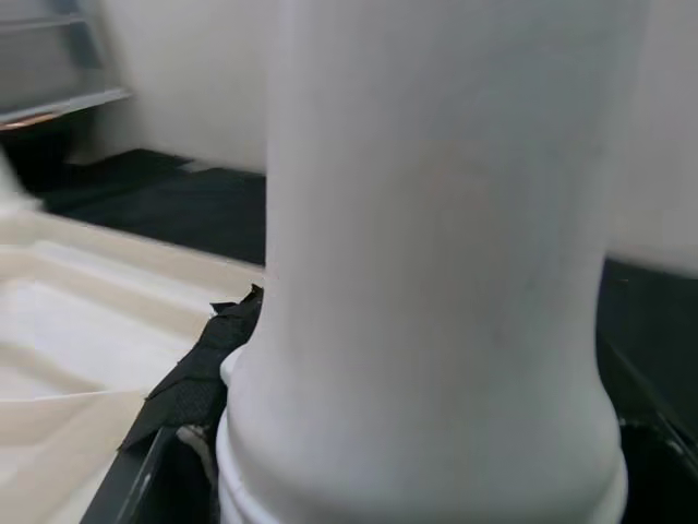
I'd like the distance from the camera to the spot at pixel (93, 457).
Around 0.230 m.
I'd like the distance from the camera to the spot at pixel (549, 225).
Around 0.062 m.
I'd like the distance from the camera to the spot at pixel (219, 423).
Around 0.065 m.
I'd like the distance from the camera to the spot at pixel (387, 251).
Around 0.063 m.
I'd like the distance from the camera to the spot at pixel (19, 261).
Around 0.388 m.
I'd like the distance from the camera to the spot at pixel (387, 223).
Around 0.062 m.
